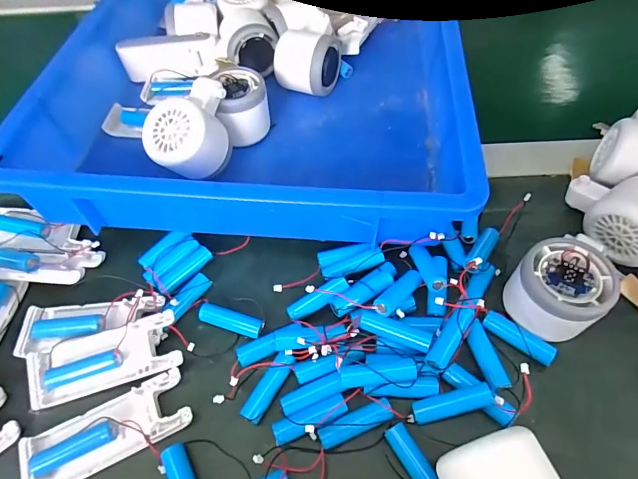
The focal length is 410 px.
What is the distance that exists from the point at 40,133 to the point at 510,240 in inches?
15.89

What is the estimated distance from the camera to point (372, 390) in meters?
0.28

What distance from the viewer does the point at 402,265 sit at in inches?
12.89

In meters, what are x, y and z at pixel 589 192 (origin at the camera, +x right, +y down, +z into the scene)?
(0.219, -0.038, 0.336)

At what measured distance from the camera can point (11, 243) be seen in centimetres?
35.7

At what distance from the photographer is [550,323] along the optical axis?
294 millimetres

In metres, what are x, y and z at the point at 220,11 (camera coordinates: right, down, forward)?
(-0.109, -0.254, 0.459)

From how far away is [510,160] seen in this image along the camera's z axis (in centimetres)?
40.5

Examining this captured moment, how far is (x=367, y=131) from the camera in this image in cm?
41.3

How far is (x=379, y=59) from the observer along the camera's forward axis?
1.559ft

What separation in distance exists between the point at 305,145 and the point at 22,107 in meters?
0.24

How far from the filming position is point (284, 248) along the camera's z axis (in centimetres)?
35.6

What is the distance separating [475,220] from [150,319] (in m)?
0.27

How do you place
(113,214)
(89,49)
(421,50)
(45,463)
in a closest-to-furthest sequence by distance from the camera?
(45,463) < (113,214) < (89,49) < (421,50)

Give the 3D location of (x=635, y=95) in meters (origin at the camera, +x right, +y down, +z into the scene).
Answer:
(0.593, -0.269, 0.774)

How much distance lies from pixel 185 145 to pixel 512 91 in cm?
82.8

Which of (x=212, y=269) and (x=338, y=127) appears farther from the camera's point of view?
(x=338, y=127)

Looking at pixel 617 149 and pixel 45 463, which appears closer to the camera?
pixel 45 463

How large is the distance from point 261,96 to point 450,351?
0.27 m

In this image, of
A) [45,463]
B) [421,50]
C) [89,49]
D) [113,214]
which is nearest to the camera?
[45,463]

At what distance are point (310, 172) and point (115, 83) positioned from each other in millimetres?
236

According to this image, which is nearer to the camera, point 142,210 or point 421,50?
point 142,210

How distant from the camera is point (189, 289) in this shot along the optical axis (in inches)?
12.69
